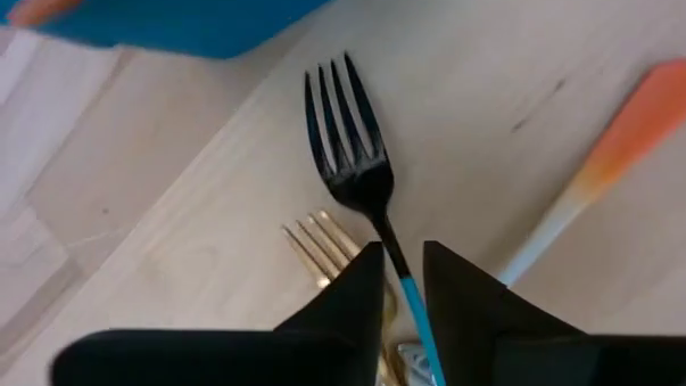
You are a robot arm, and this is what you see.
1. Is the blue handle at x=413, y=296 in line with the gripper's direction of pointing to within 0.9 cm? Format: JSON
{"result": false}
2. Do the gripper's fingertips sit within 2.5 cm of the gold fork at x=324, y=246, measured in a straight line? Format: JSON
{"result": false}
